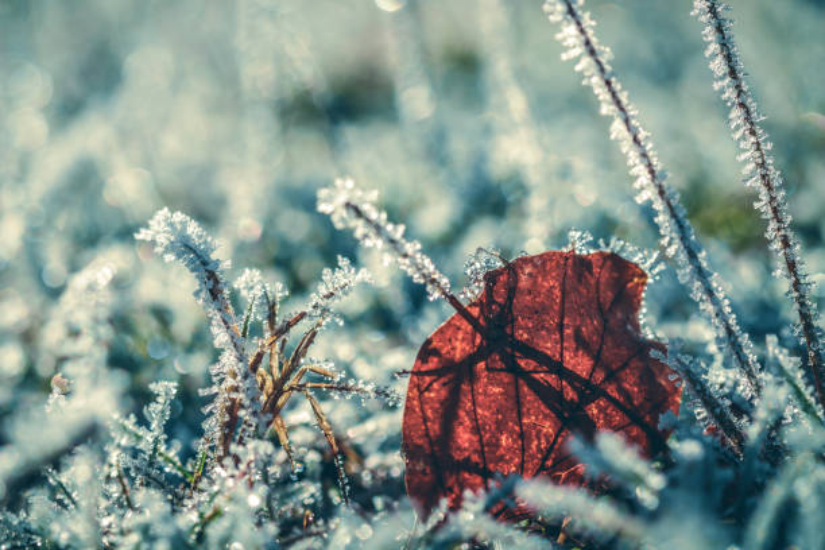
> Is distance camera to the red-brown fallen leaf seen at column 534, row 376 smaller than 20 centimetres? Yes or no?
yes
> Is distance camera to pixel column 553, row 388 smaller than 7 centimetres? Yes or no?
no
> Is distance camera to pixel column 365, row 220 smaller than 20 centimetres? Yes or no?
yes
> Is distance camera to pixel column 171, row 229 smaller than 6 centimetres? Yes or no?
no
